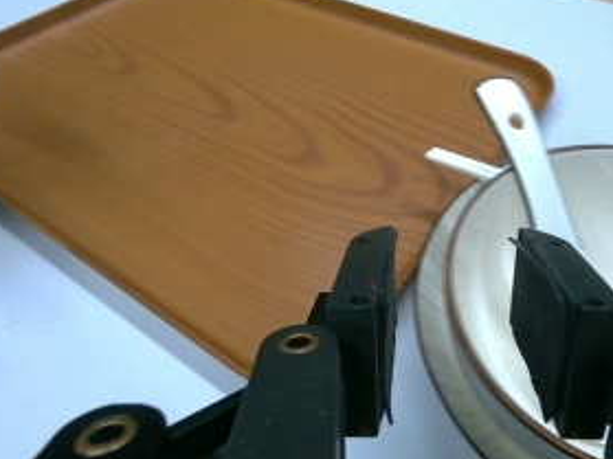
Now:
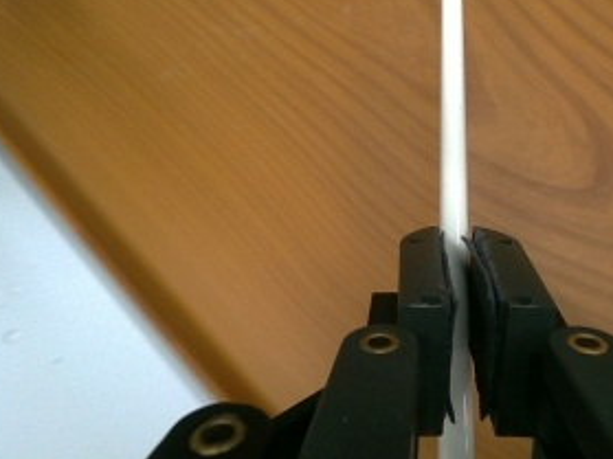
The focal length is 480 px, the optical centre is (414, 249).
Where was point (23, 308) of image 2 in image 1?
[24, 308]
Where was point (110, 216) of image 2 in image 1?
[87, 247]
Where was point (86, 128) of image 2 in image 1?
[70, 205]
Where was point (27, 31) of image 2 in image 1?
[30, 162]
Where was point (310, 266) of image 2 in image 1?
[219, 252]
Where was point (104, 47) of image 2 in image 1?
[82, 163]
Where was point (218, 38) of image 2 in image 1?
[157, 149]
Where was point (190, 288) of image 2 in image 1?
[141, 276]
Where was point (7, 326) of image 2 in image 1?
[13, 319]
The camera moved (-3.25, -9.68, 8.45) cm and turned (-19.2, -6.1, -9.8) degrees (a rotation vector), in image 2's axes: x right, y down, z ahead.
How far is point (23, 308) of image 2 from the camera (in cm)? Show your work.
Same point in image 1: (24, 308)
Lens distortion: small
Corrected for the turn = (24, 308) rotated by (19.2, 6.1, 9.8) degrees = (99, 86)
Disparity in y = 86 - 308 = -222 px
Pixels from centre = 86 - 249 = -163 px
Depth = (focal length · move down - pixels from centre · move ahead) / disparity = (480 · (-9.68) - (-163) · 8.45) / (-222) = (-4646.4 - (-1377.35)) / (-222) = -3269.05 / (-222) = 14.7 cm
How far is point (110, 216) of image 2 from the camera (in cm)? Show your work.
Same point in image 1: (87, 247)
Lens distortion: small
Corrected for the turn = (87, 247) rotated by (19.2, 6.1, 9.8) degrees = (154, 32)
Disparity in y = 32 - 216 = -184 px
Pixels from centre = 32 - 249 = -217 px
Depth = (focal length · move down - pixels from centre · move ahead) / disparity = (480 · (-9.68) - (-217) · 8.45) / (-184) = (-4646.4 - (-1833.65)) / (-184) = -2812.75 / (-184) = 15.3 cm
